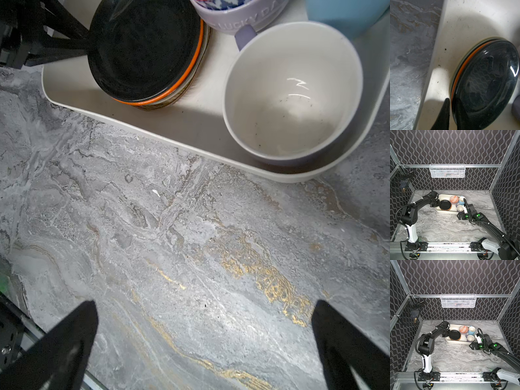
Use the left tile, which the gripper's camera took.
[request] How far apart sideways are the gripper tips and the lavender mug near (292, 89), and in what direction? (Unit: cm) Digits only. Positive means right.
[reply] 8.8
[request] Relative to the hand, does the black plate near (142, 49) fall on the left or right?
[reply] left
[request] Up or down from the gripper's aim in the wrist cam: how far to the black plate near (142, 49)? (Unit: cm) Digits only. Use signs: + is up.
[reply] 11.1
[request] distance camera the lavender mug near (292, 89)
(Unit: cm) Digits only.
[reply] 21.2
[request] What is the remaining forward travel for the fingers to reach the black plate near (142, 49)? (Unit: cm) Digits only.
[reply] 26.7
